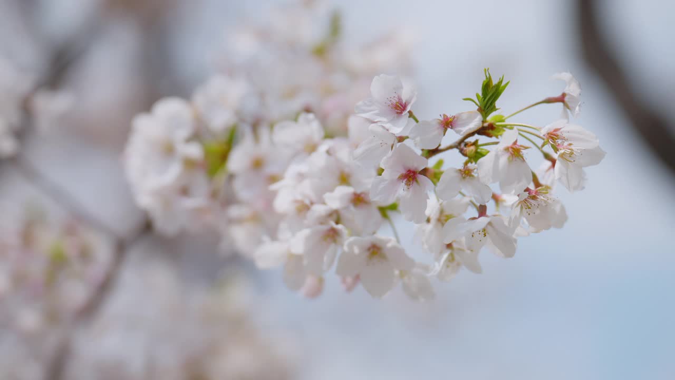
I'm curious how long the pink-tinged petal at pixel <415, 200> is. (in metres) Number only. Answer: 0.020
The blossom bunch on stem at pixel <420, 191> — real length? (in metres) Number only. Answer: 0.155
